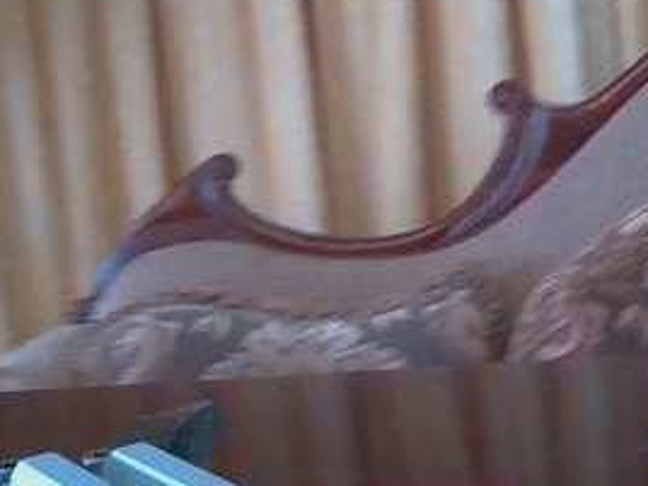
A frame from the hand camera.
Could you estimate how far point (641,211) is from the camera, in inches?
The camera sees point (641,211) at a depth of 57.9 in.
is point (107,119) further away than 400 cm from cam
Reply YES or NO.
NO
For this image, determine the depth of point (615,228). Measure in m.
Relative to the camera, point (615,228) sits at a depth of 1.480 m.
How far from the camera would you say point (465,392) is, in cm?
Relative to the camera, point (465,392) sits at a depth of 50.8 cm.
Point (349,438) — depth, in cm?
The camera sees point (349,438) at a depth of 46.9 cm.
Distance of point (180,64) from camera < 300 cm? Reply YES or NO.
YES
